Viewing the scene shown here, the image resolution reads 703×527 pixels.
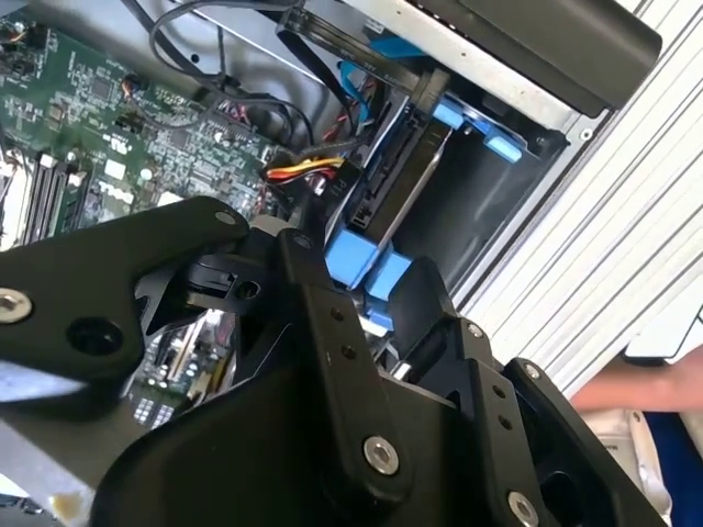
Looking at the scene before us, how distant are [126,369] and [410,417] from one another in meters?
0.051

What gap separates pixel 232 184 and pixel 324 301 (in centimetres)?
26.5

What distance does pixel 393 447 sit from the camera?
0.067m

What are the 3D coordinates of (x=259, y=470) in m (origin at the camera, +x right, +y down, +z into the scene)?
(-0.013, 0.030, 0.062)

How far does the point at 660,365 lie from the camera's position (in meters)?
0.606

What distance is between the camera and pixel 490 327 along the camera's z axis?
437 millimetres

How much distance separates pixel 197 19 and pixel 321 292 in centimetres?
27.6

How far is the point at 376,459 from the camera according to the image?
0.209 feet

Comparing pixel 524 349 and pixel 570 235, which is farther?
pixel 524 349

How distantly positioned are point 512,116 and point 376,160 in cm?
6.1

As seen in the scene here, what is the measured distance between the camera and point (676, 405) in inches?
23.08

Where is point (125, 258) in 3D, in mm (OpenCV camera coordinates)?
(-41, -1, 79)

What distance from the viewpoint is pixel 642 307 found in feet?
1.428

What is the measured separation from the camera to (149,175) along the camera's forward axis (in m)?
0.326

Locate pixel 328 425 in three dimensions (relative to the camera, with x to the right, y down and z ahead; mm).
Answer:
(-3, 25, 67)

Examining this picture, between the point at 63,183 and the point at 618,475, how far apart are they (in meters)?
0.359

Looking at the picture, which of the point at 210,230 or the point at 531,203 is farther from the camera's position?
the point at 531,203

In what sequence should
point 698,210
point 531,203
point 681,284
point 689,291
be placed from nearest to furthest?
point 531,203 < point 698,210 < point 681,284 < point 689,291

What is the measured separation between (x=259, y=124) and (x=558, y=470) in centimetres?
29.0

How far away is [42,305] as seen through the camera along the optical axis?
6.3 centimetres

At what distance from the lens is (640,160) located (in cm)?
35.8

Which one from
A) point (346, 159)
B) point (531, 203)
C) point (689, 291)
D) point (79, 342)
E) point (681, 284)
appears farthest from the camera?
point (689, 291)

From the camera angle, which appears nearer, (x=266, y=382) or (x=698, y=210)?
(x=266, y=382)
